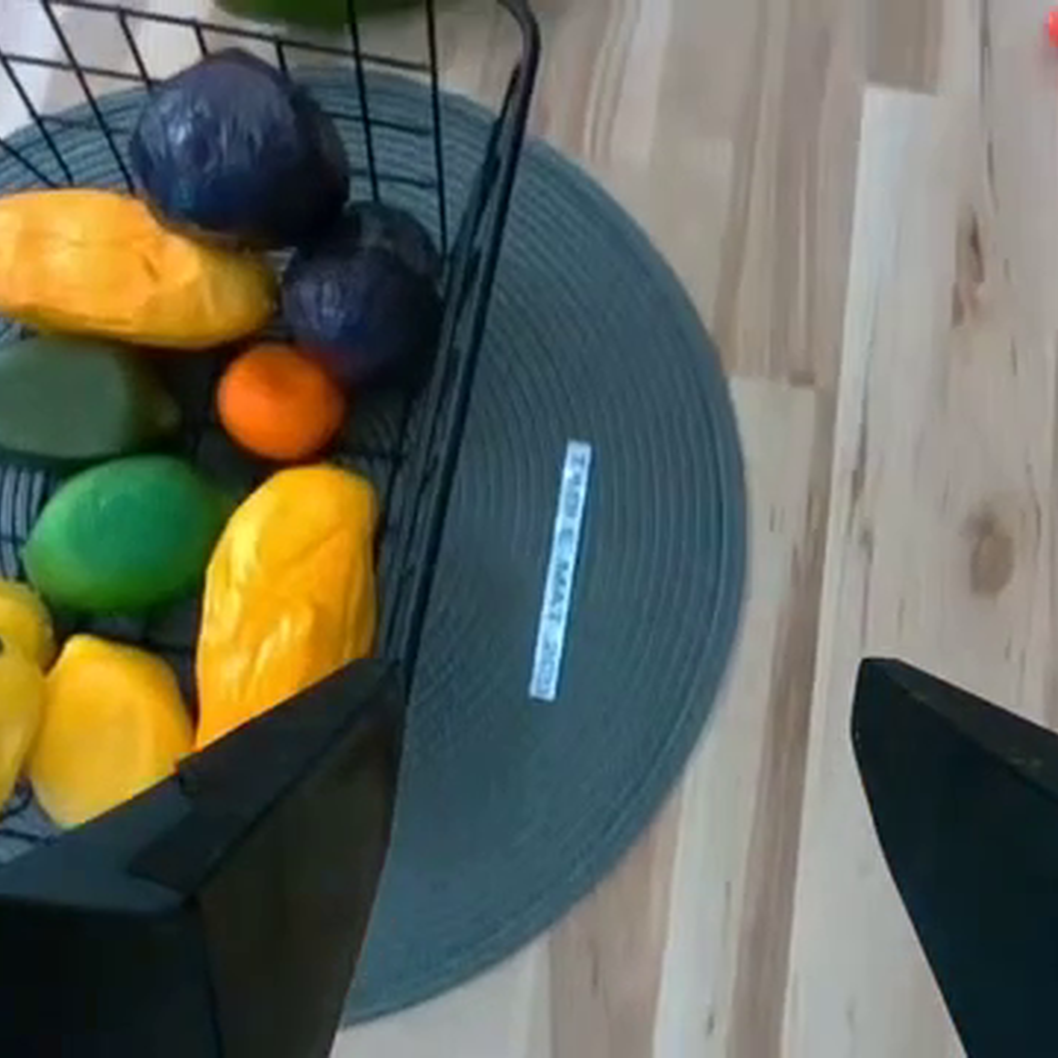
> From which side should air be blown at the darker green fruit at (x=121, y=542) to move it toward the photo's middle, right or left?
left
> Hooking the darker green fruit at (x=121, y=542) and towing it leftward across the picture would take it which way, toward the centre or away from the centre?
away from the centre
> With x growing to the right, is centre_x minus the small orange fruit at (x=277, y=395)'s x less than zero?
no
